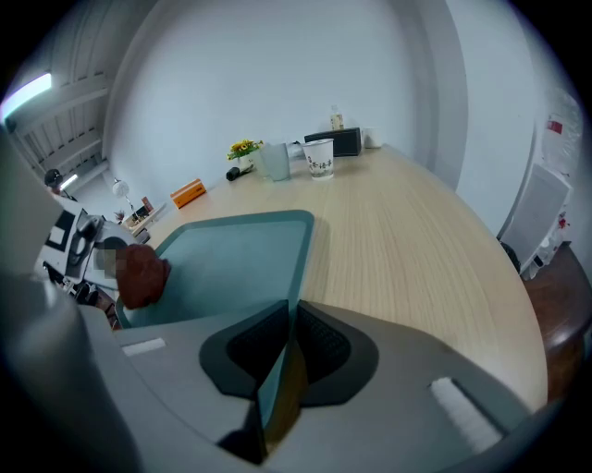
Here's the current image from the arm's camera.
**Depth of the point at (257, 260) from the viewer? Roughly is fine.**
161 mm.

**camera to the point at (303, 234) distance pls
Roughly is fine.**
178 mm.

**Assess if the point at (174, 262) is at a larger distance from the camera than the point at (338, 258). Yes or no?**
Yes.

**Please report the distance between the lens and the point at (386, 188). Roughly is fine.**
222 mm.

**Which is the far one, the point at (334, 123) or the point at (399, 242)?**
The point at (334, 123).

